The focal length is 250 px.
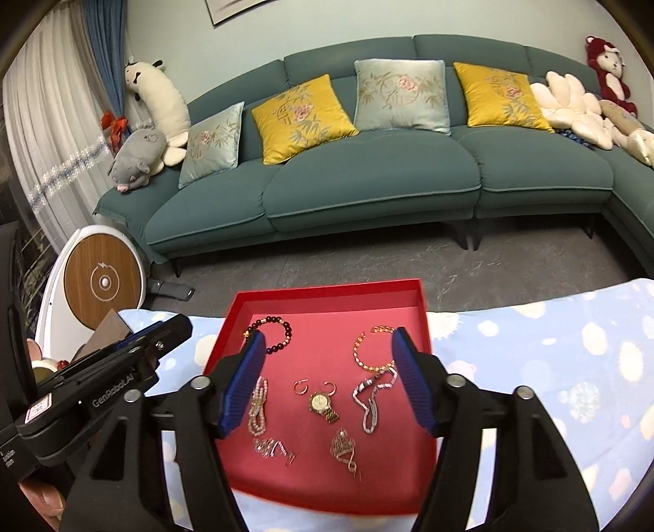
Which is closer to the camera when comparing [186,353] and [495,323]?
[495,323]

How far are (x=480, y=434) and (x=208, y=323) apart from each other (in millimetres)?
395

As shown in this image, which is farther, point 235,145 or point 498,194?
point 235,145

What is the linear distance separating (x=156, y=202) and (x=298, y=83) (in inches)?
38.13

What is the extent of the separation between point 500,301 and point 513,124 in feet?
2.403

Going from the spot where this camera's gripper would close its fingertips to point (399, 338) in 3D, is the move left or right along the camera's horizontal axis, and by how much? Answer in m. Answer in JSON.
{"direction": "right", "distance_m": 0.033}

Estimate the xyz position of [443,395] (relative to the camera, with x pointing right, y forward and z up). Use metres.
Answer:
(0.040, 0.071, -0.044)

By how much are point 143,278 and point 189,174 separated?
1.929 feet

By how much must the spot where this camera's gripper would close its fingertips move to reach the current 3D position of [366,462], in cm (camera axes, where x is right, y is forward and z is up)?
(3.5, 4.9, -14.5)

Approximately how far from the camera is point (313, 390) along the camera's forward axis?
9.90 inches

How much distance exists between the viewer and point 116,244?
866 millimetres

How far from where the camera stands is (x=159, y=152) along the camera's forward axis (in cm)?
102.8

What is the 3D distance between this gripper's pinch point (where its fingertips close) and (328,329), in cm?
18.4

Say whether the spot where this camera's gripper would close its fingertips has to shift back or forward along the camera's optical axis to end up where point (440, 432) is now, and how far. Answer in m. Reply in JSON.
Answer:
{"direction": "back", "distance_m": 0.068}

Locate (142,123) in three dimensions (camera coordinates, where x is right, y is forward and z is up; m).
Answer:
(-1.375, 1.259, 1.049)

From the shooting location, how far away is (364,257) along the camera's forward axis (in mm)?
989

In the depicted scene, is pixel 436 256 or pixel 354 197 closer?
pixel 354 197

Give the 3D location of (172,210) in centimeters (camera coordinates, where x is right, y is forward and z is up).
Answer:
(-69.4, 95.3, 24.7)

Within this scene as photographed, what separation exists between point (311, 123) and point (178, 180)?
32.13 inches

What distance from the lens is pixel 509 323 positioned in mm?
236

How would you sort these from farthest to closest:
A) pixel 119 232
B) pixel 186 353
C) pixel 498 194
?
pixel 119 232 → pixel 498 194 → pixel 186 353

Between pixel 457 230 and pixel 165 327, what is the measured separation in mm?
959

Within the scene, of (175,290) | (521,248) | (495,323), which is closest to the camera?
(495,323)

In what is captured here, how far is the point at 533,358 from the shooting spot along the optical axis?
194mm

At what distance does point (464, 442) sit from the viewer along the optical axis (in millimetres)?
48

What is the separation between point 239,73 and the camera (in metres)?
1.125

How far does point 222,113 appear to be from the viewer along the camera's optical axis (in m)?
1.068
